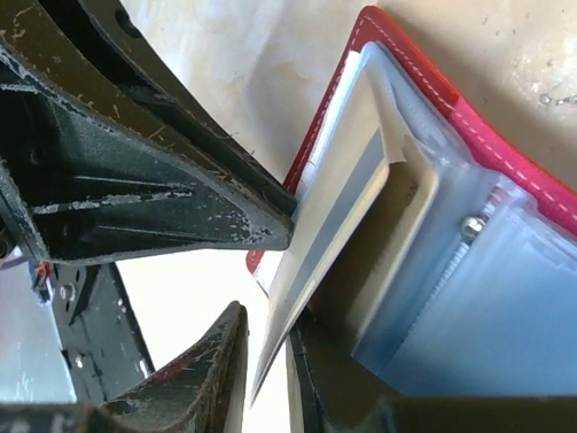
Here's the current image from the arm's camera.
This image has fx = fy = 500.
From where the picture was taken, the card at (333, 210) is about 5.0in away.
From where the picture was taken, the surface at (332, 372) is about 3.5in away.
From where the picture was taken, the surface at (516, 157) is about 4.3in away.
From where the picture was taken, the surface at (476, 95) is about 4.9in away.
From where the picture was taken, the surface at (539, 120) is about 4.5in away.
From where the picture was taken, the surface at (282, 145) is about 7.2in away.
